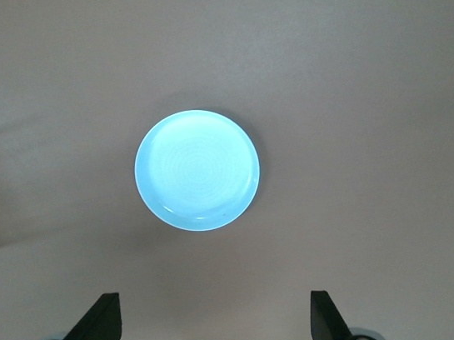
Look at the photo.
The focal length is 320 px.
Is the plate small enough across to fit a 36 cm opening? Return a boolean. -> True
